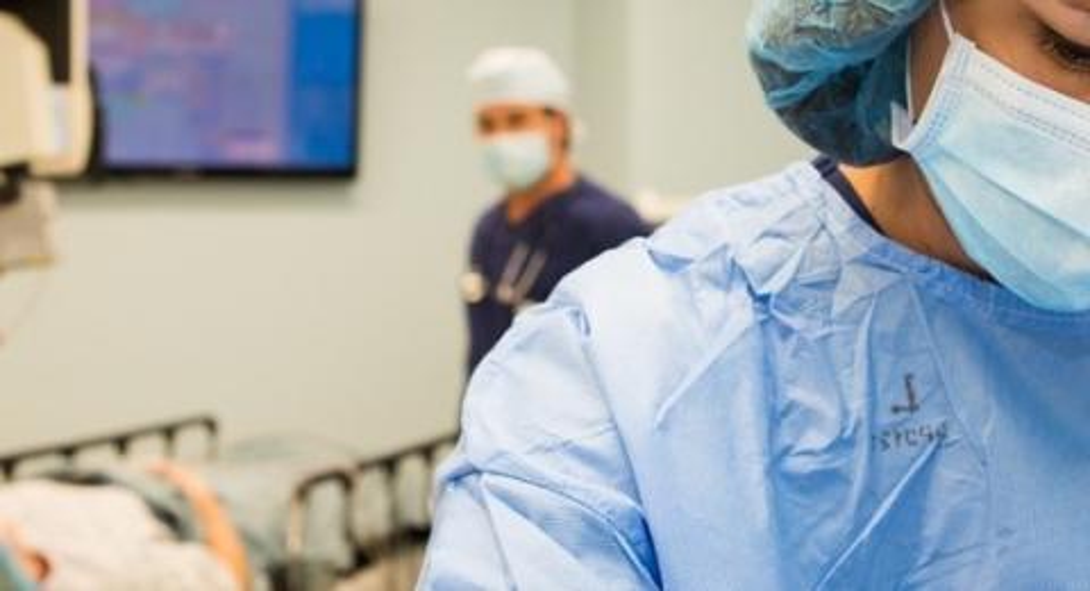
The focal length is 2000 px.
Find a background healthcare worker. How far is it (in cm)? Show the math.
Location: (532, 194)
Endpoints: (471, 369), (532, 48)
Size in pixels = sqrt((532 - 471)**2 + (369 - 48)**2) = 327 px
Physical size ~ 57.7 cm
Distance from the camera = focal length * physical size / size in pixels = 2000 * 57.7 / 327 = 352.9 cm
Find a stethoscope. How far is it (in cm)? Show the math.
Location: (512, 276)
Endpoints: (468, 303), (552, 232)
Size in pixels = sqrt((552 - 468)**2 + (303 - 232)**2) = 110 px
Physical size ~ 19.0 cm
Distance from the camera = focal length * physical size / size in pixels = 2000 * 19.0 / 110 = 345.5 cm
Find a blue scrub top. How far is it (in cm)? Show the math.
Location: (548, 235)
Endpoints: (468, 310), (614, 196)
Size in pixels = sqrt((614 - 468)**2 + (310 - 196)**2) = 185 px
Physical size ~ 31.8 cm
Distance from the camera = focal length * physical size / size in pixels = 2000 * 31.8 / 185 = 343.8 cm
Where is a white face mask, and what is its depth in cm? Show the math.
Location: (518, 160)
Endpoints: (484, 162), (550, 155)
Size in pixels = sqrt((550 - 484)**2 + (162 - 155)**2) = 66 px
Physical size ~ 11.7 cm
Distance from the camera = focal length * physical size / size in pixels = 2000 * 11.7 / 66 = 354.5 cm
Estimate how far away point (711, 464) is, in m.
1.909
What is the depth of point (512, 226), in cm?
352.5
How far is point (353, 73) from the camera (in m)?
4.068
